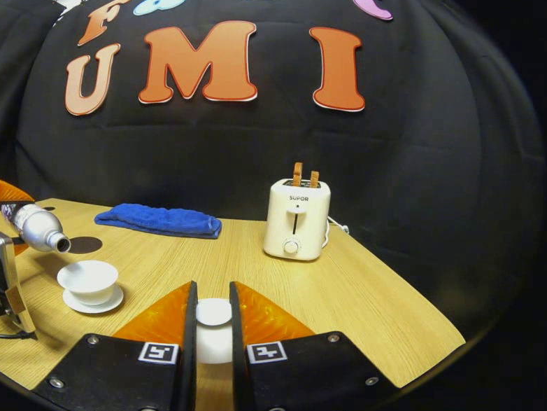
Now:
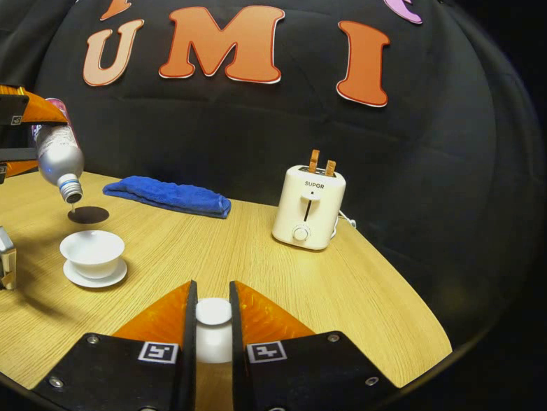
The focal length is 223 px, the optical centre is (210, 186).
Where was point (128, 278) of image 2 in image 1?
[125, 303]
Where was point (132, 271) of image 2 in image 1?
[129, 296]
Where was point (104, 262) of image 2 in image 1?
[101, 289]
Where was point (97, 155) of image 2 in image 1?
[86, 184]
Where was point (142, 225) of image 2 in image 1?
[135, 251]
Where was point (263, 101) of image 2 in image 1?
[242, 118]
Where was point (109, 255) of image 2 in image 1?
[105, 283]
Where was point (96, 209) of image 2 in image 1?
[89, 238]
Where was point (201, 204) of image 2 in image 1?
[192, 227]
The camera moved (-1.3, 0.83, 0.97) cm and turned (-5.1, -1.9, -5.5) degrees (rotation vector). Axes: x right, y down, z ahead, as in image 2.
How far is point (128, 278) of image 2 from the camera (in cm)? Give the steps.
Same point in image 1: (125, 303)
Lens distortion: too large to triangulate
Estimated depth ≈ 26.2 cm
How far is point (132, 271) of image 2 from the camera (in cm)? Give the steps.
Same point in image 1: (129, 296)
Lens distortion: too large to triangulate
Estimated depth ≈ 27.8 cm
